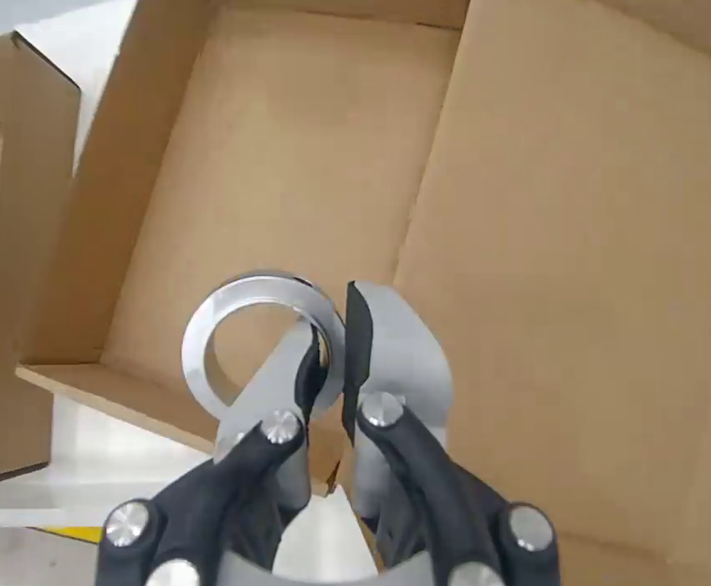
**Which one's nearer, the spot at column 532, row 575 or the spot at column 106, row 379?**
spot at column 532, row 575

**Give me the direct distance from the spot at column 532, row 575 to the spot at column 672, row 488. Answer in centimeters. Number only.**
23.5

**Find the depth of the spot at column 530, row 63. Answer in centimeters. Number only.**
22.9

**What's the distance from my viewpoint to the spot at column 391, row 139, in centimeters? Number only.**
29.0

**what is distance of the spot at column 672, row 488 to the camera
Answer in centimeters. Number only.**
22.5

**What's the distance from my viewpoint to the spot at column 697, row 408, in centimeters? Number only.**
23.1

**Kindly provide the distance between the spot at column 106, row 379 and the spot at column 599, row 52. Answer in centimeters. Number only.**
36.4

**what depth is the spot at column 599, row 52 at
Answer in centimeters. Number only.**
23.8

